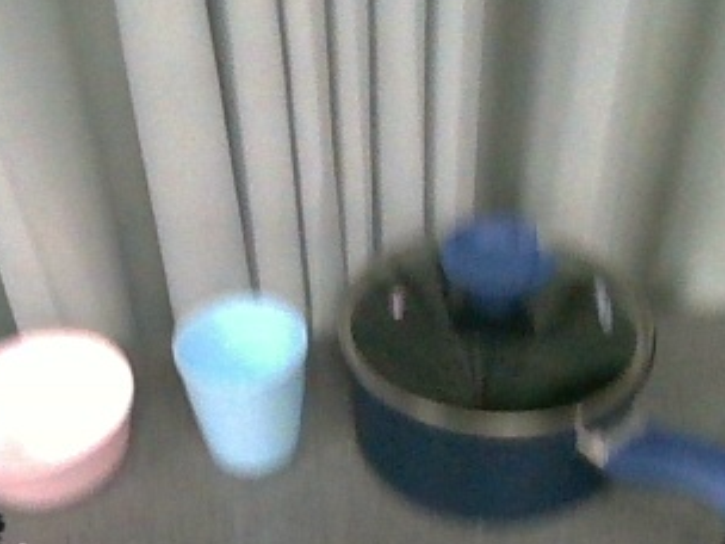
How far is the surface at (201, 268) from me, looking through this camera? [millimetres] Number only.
611
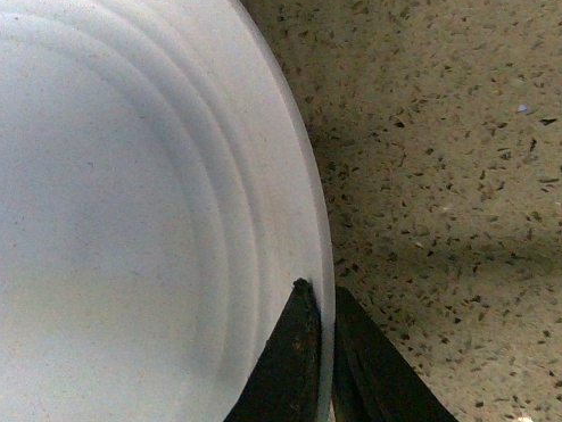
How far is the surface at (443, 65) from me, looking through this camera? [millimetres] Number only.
123
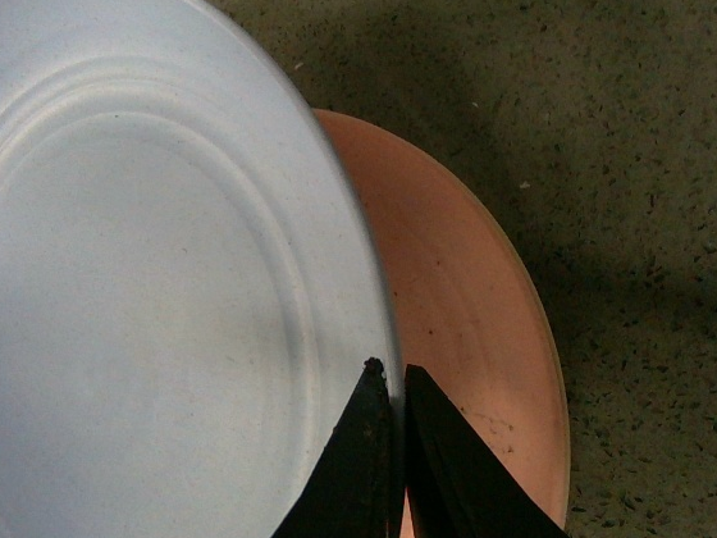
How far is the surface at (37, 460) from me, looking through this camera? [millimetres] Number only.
155
